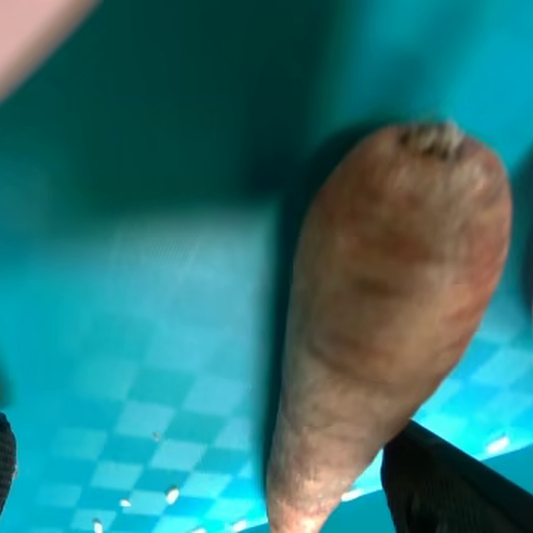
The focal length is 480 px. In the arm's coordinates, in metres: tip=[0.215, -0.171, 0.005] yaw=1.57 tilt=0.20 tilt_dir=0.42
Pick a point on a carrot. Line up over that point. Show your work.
Carrot: at (400, 253)
Going straight down, the gripper lands at: (191, 389)
Error right in the picture: about 0.022 m
Error up in the picture: about 0.053 m
Picture right, in the arm's axes = (cos(yaw), sin(yaw)) = (cos(1.57), sin(1.57)) = (0.001, 1.000)
Picture up, in the arm's axes = (-sin(yaw), cos(yaw)) = (-1.000, 0.001)
Move = error right * picture right + error up * picture up = 0.022 * (0.001, 1.000) + 0.053 * (-1.000, 0.001) = (-0.053, 0.022) m
New position = tip + move = (0.215, -0.171) + (-0.053, 0.022) = (0.162, -0.149) m
Length of the move = sqrt((-0.053)^2 + 0.022^2) = 0.057 m
Lined up to begin with (within 0.02 m)? 0.057 >= 0.02, so no
